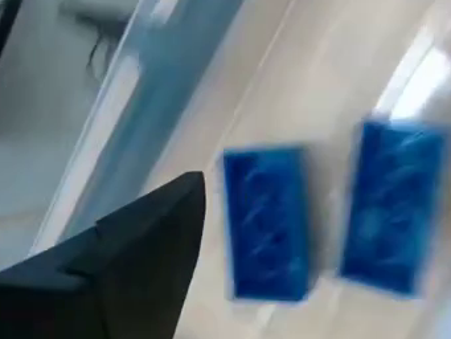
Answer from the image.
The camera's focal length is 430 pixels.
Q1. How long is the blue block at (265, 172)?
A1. It's 6.2 centimeters long.

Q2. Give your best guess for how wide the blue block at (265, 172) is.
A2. Approximately 3.3 centimeters.

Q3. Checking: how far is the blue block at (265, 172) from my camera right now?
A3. It's roughly 17.7 centimeters from the lens.

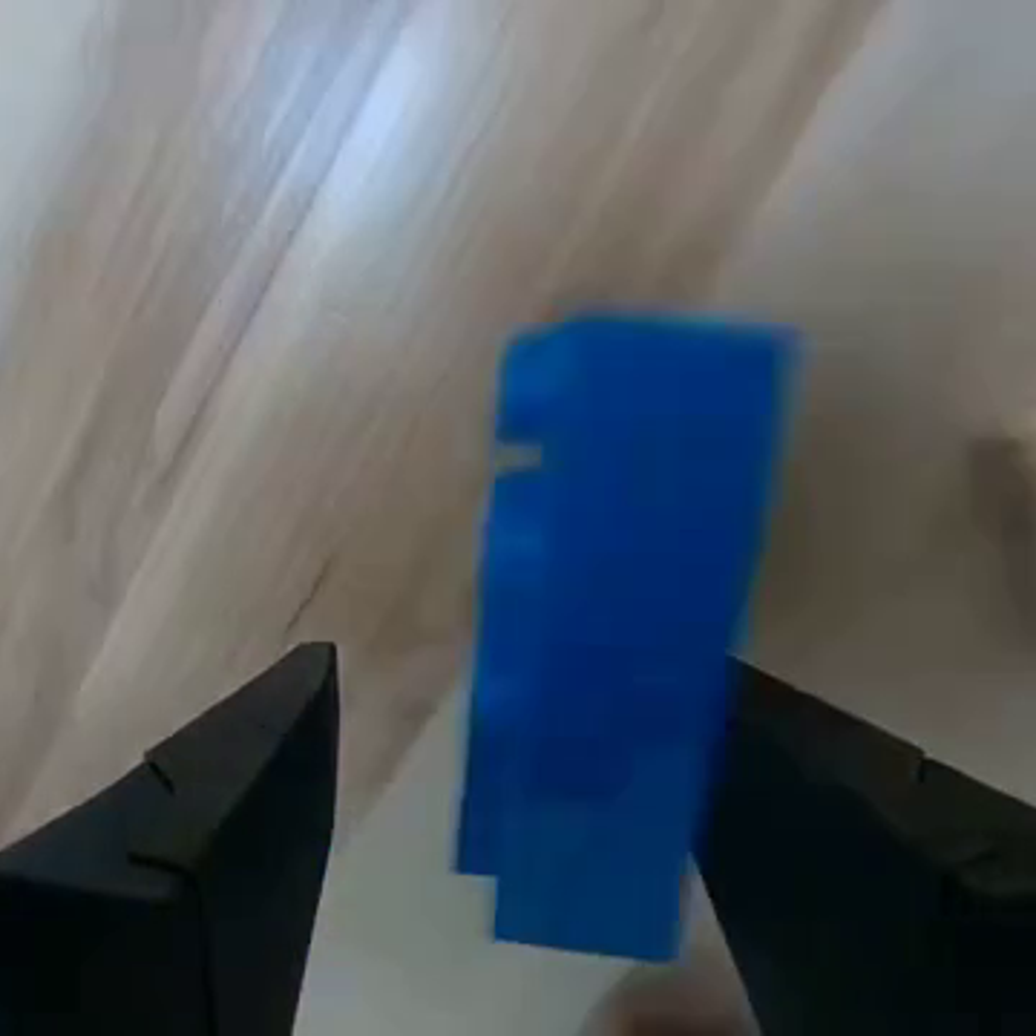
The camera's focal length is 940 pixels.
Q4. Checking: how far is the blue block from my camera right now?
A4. It's roughly 8.2 centimeters from the lens.

